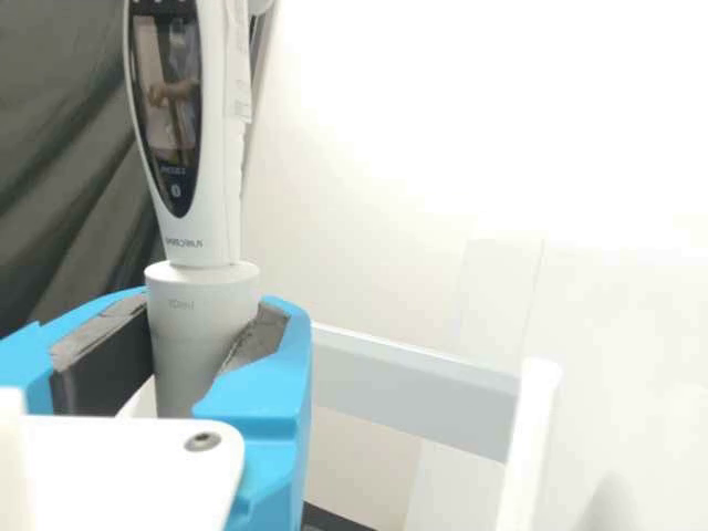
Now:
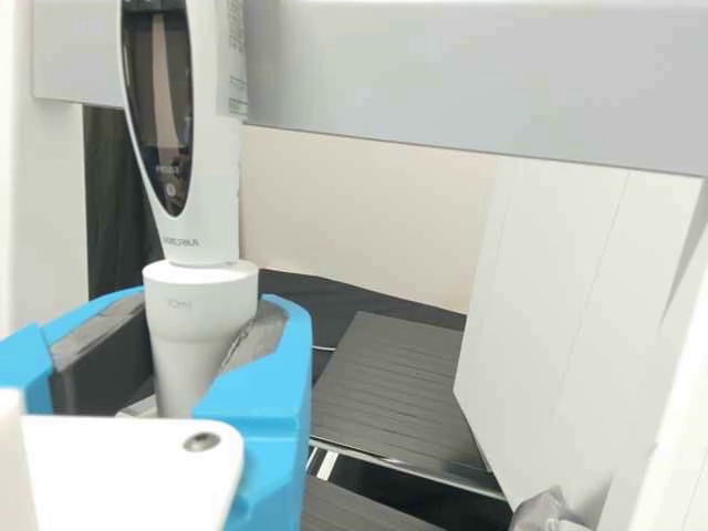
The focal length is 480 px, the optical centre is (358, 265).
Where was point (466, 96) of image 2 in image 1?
[401, 403]
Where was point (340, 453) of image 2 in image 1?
out of view
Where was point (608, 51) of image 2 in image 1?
[458, 397]
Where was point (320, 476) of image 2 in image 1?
out of view
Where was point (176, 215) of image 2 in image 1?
moved
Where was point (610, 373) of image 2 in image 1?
out of view
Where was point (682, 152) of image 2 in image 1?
[488, 445]
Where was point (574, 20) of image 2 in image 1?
[445, 382]
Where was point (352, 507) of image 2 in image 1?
out of view
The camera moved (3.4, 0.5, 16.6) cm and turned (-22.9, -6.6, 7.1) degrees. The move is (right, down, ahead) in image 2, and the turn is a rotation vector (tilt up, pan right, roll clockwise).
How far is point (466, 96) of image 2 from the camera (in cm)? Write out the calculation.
Same point in image 1: (401, 403)
Lens distortion: small
With the camera's turn undone = (401, 403) rotated by (22.9, 6.6, -7.1) degrees = (461, 198)
Parallax in y = 198 − 96 = 102 px
Pixels from centre = 198 − 265 = -67 px
Depth = (focal length × move down − pixels from centre × move ahead) / parallax = (480 × 0.5 − (-67) × 16.6) / 102 = (240 − (-1112.2)) / 102 = 1352.2 / 102 = 13.3 cm
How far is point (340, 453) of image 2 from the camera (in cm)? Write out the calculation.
Same point in image 1: out of view, so can't triangulate
Depth by eye ≈ 46.7 cm
